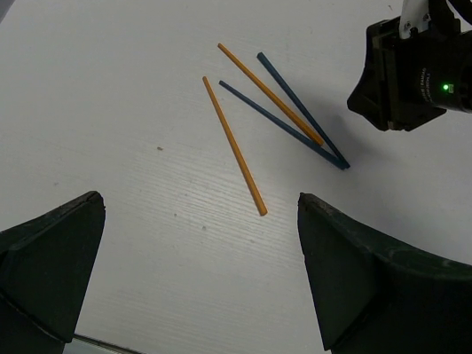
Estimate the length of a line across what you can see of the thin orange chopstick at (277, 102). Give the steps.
True size: about 18.6 cm
Edge pixels: (218, 45), (322, 144)
Size in the image = sqrt((322 - 218)^2 + (144 - 45)^2) = 144 px
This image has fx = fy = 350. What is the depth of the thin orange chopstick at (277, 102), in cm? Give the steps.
Depth = focal length * true size / size in the image = 350 * 18.6 / 144 = 45.2 cm
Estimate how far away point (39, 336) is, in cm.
9.6
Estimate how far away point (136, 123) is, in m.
0.41
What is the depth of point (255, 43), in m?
0.47
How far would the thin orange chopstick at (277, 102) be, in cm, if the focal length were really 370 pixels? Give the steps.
Depth = focal length * true size / size in the image = 370 * 18.6 / 144 = 47.8 cm
